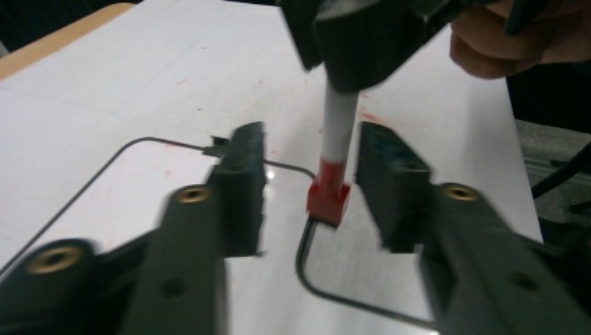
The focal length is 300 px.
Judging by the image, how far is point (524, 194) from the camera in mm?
205

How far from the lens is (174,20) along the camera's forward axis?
0.418m

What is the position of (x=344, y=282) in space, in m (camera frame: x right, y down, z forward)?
(0.027, 0.063, 0.165)

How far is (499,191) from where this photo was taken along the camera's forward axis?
0.207 meters

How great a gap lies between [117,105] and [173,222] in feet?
0.884

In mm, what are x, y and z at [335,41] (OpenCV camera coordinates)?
(8, -25, 61)

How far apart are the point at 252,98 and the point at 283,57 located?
0.082 meters

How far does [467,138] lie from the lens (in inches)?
9.59

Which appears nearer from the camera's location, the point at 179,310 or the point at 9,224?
the point at 179,310

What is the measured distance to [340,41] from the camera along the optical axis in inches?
2.39

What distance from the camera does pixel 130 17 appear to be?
0.428 m

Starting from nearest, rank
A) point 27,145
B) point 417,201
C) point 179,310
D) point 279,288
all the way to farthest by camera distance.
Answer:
point 179,310 → point 417,201 → point 279,288 → point 27,145

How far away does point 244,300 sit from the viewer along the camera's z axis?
0.157 m

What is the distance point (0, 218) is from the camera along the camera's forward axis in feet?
0.654

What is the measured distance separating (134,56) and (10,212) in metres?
0.217

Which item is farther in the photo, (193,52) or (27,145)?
(193,52)

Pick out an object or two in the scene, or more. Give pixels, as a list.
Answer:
- marker (336, 150)

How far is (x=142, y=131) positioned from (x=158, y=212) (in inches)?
3.75
